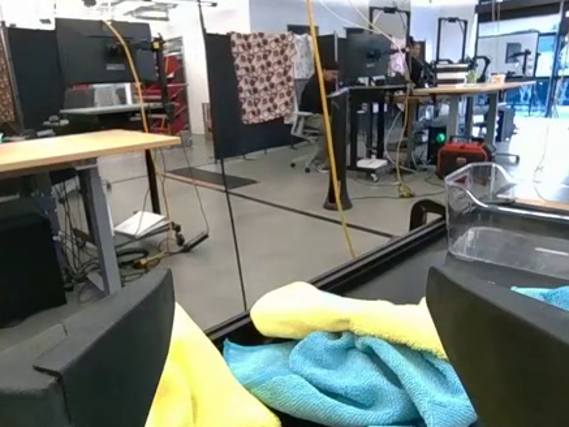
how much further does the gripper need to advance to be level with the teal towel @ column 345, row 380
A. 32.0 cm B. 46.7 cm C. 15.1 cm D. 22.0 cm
C.
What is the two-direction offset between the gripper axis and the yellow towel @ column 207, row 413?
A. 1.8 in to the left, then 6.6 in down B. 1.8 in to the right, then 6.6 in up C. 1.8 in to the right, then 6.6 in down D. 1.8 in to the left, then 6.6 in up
A.
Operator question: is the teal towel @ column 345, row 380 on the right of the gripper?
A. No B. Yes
B.
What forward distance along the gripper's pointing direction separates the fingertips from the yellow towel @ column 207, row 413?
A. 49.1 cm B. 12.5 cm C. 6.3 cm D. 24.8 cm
B.
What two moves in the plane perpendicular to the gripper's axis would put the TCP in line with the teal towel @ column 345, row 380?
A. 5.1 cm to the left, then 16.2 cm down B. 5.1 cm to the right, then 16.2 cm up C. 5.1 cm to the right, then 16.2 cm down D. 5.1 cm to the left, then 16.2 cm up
C.
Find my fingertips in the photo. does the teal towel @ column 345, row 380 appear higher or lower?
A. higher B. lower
B.
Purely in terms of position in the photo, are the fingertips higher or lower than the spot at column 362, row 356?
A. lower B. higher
B.
